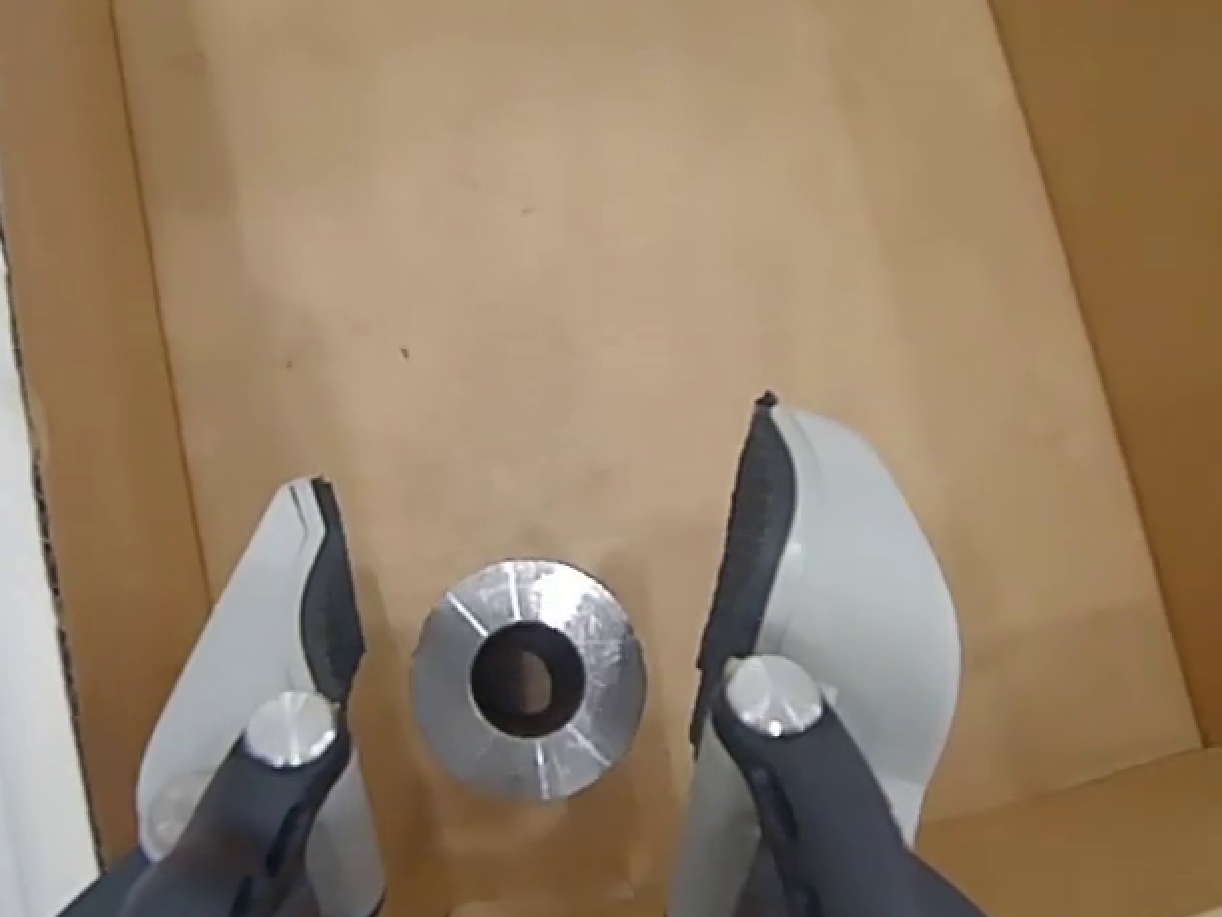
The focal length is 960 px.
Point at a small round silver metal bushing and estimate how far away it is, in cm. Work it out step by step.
Pixel: (527, 674)
Edges: (528, 559), (528, 800)
Apparent size = 800 - 559 = 241 px
Physical size ≈ 3.8 cm
Distance from the camera = focal length * physical size / apparent size = 960 * 3.8 / 241 = 15.1 cm
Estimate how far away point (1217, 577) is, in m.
0.187
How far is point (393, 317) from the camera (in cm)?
20.6
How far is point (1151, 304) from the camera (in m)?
0.191
